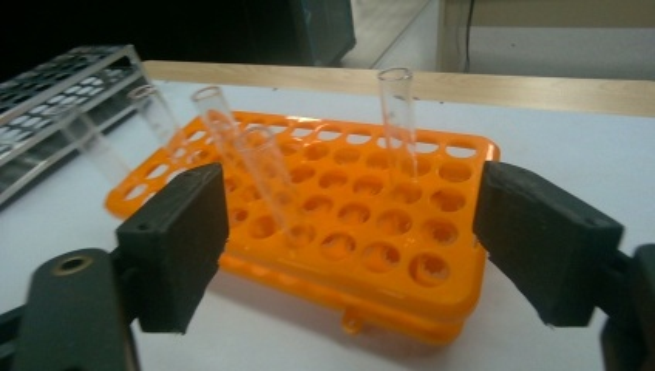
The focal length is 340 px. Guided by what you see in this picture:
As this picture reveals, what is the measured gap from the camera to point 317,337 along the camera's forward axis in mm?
187

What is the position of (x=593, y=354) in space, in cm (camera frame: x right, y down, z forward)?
(12.7, 8.0, 15.8)

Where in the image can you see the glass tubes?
(266,181)

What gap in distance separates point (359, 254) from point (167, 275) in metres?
0.11

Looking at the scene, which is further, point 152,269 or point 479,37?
point 479,37

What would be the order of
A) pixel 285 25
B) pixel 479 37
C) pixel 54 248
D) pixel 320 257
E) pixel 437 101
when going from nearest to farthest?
pixel 320 257 → pixel 54 248 → pixel 437 101 → pixel 285 25 → pixel 479 37

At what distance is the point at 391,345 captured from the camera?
0.583 feet

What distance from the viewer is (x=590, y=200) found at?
0.725 feet

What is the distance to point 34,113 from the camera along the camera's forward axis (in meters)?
0.35

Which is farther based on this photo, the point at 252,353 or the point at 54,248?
the point at 54,248

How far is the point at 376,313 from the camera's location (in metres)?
0.17

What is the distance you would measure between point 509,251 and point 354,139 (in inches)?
6.69

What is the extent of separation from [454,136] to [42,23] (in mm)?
1321

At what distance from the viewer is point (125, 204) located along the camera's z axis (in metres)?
0.23

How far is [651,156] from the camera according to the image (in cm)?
23.7

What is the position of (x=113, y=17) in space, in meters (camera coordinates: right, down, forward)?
(-0.731, -0.574, 1.141)

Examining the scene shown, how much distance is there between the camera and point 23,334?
0.05 metres

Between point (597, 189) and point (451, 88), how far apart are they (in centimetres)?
20.3
